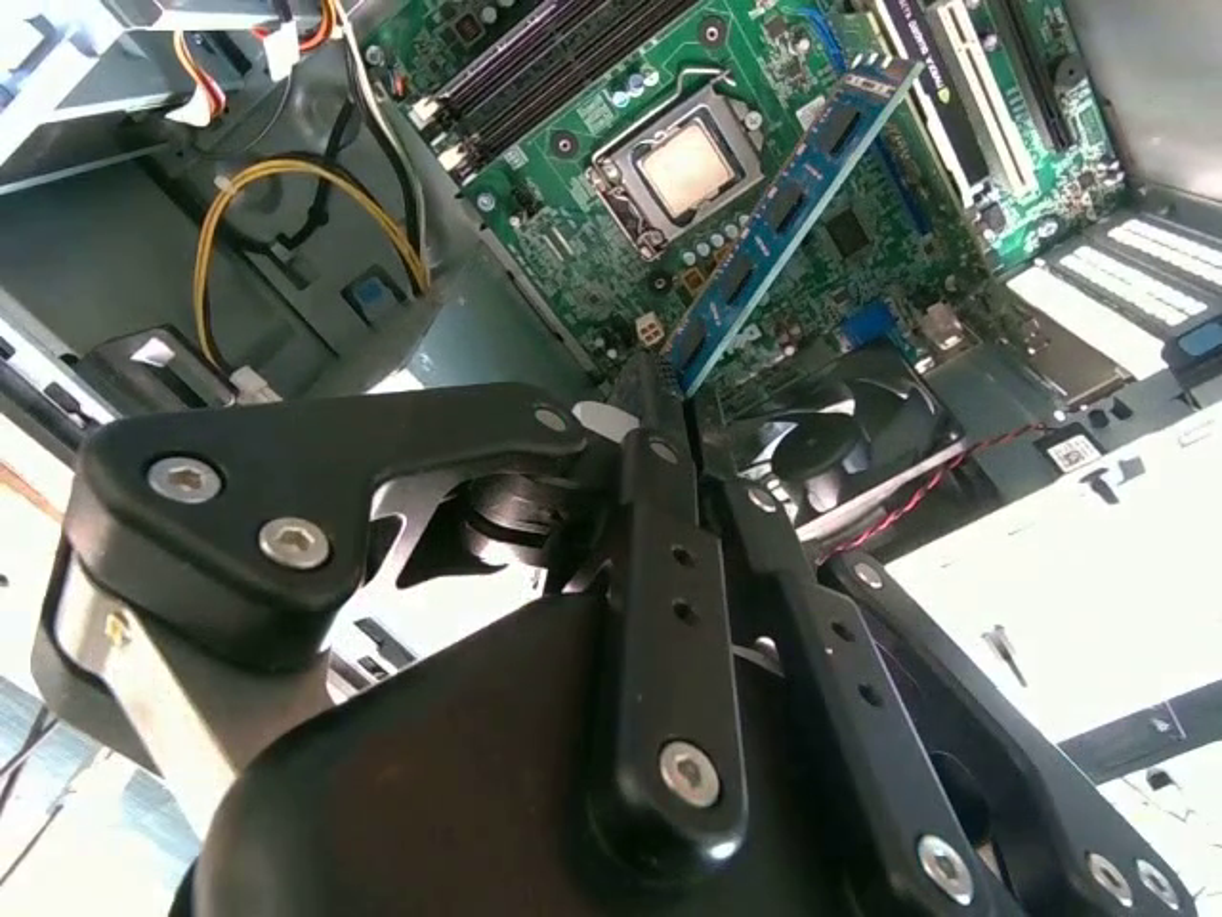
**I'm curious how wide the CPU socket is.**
66mm

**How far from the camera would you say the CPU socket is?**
325mm

